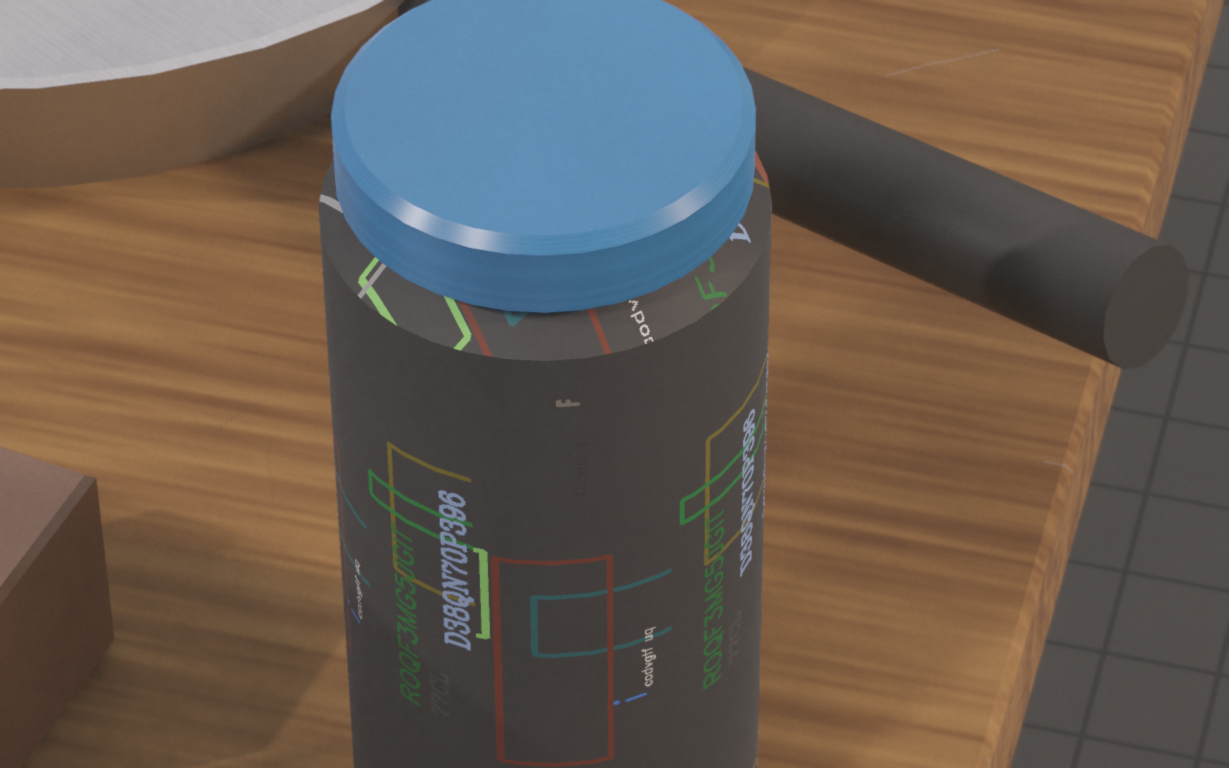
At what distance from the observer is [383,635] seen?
73.9cm

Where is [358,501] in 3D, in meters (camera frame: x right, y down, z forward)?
(-0.039, 0.018, 0.724)

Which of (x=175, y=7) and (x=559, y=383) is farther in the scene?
(x=175, y=7)

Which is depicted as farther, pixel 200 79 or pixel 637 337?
pixel 200 79

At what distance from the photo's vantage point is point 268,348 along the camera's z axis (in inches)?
34.36

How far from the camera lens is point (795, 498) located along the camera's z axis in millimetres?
844

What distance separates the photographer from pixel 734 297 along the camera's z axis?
0.692 m

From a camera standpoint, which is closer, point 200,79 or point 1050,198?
point 1050,198

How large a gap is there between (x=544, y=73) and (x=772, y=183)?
135mm

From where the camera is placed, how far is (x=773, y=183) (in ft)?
2.707

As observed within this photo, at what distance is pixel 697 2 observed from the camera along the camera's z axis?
94.4 centimetres

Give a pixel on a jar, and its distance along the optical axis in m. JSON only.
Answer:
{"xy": [548, 387], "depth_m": 0.685}

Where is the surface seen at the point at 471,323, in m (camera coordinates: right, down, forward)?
(-0.020, -0.009, 0.682)

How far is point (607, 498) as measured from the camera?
70.2 centimetres

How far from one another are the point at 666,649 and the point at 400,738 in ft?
0.162

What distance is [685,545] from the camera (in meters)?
0.718

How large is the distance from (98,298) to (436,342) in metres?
0.211

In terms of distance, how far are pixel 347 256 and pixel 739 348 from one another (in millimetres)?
60
